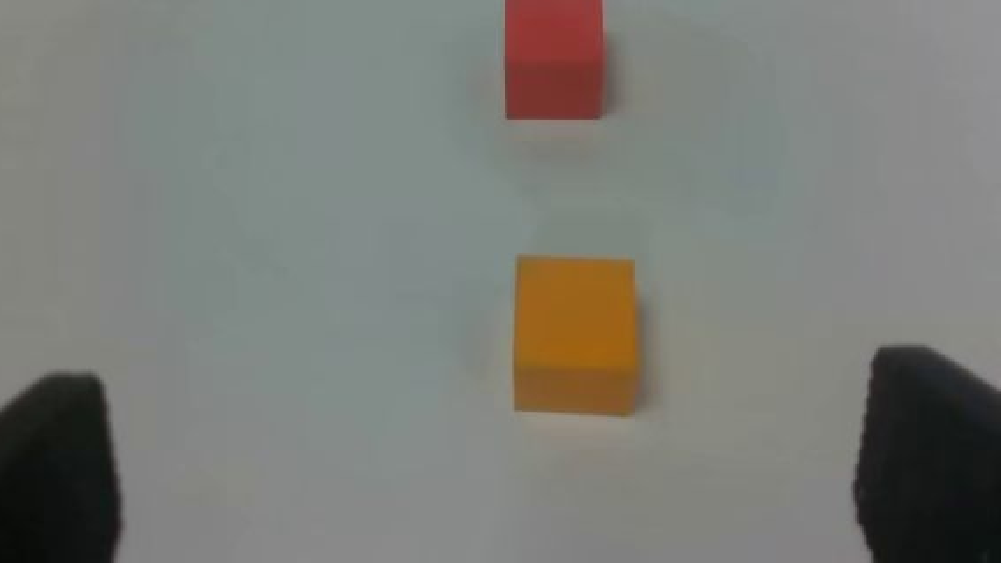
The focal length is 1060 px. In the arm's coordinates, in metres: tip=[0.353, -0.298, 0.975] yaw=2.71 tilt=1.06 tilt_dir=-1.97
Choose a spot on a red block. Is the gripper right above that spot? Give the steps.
Red block: pixel (553, 21)
Going straight down, the gripper lands: below the image
Error right in the image ≈ 0.034 m
Error up in the image ≈ 0.254 m
Image right, in the arm's axes = (cos(yaw), sin(yaw)) = (cos(2.71), sin(2.71)) = (-0.908, 0.418)
Image up, in the arm's axes = (-sin(yaw), cos(yaw)) = (-0.418, -0.908)
Move = error right * image right + error up * image up = 0.034 * (-0.908, 0.418) + 0.254 * (-0.418, -0.908) = (-0.137, -0.216) m
New position = tip + move = (0.353, -0.298) + (-0.137, -0.216) = (0.216, -0.514) m
Length of the move = sqrt((-0.137)^2 + (-0.216)^2) = 0.256 m
Lined up (within 0.02 m)? 0.256 >= 0.02, so no
